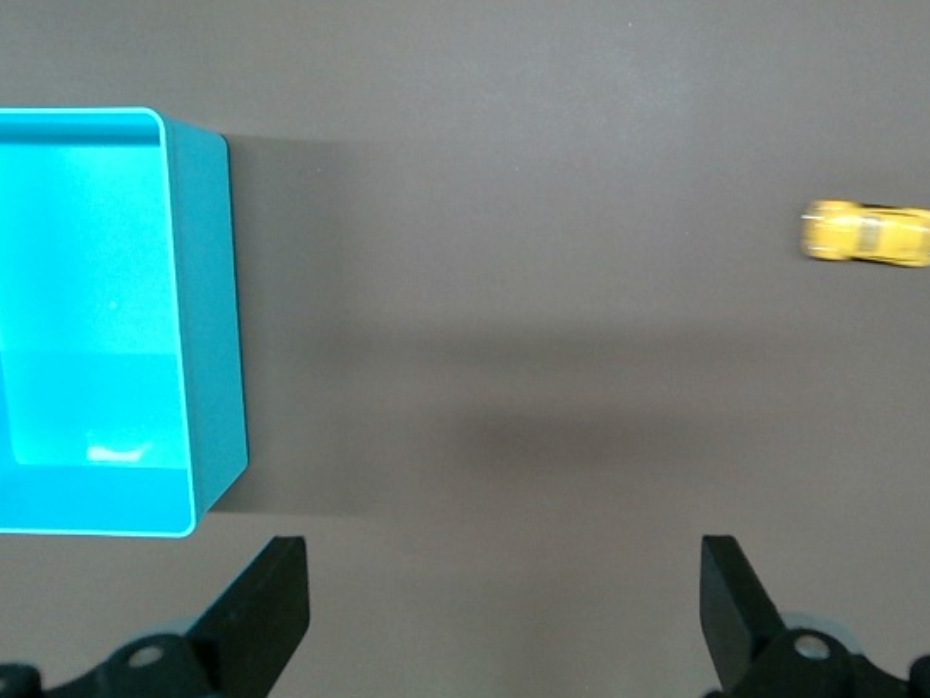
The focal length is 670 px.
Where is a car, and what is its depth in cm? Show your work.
Pixel: (879, 232)
Edge pixels: (877, 261), (881, 206)
Size in the image = sqrt((881 - 877)**2 + (261 - 206)**2) = 55 px
Physical size ~ 4.4 cm
Distance from the camera = focal length * physical size / size in the image = 670 * 4.4 / 55 = 53.6 cm
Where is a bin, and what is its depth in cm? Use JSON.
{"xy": [210, 341], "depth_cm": 52.8}
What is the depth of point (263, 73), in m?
0.545
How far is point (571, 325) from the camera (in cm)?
56.9
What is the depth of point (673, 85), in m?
0.532
